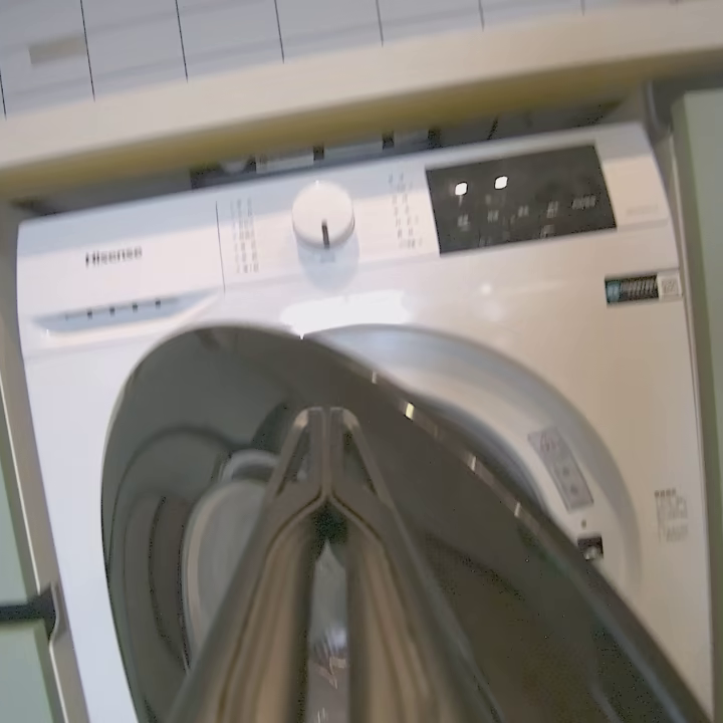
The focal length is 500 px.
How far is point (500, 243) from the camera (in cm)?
41.1
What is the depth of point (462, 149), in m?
0.415
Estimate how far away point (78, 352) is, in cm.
45.0
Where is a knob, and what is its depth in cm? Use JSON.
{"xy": [322, 214], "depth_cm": 40.7}
